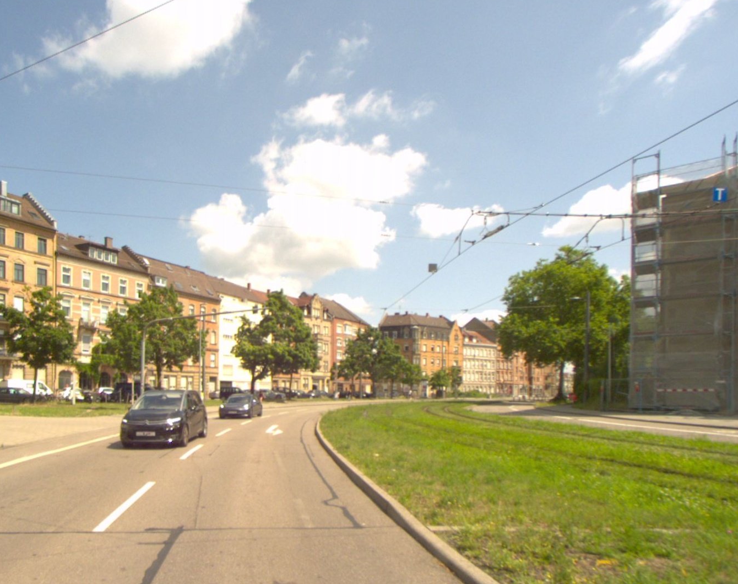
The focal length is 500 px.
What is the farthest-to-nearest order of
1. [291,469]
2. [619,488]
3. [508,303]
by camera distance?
[508,303]
[291,469]
[619,488]

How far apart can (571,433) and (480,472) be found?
10885 mm

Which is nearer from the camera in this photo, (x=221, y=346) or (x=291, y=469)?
(x=291, y=469)

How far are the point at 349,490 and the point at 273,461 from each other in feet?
11.7

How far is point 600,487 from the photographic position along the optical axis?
842 cm

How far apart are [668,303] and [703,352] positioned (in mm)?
3084

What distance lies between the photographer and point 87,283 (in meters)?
55.6

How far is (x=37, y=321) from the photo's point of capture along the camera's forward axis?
31.8m

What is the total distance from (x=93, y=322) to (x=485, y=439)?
4975 cm

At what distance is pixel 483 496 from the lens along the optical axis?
7800 mm

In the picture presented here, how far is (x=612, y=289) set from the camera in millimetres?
59106

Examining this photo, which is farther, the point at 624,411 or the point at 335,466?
the point at 624,411

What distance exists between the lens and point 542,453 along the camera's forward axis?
13157 millimetres

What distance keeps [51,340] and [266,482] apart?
102 feet

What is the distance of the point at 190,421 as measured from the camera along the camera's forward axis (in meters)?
13.3

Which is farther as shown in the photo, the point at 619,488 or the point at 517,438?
the point at 517,438

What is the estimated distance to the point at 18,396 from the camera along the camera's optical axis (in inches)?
1277

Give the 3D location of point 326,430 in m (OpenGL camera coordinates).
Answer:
(-1.54, -4.82, -17.29)

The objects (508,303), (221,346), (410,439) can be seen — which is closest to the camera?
(410,439)

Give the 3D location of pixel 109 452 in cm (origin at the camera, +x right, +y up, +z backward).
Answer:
(-703, -423, -1201)

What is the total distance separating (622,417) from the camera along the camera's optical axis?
95.9ft

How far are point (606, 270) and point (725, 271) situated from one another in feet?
91.4

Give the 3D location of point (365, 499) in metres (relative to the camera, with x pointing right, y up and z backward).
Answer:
(-0.05, -3.07, -7.28)
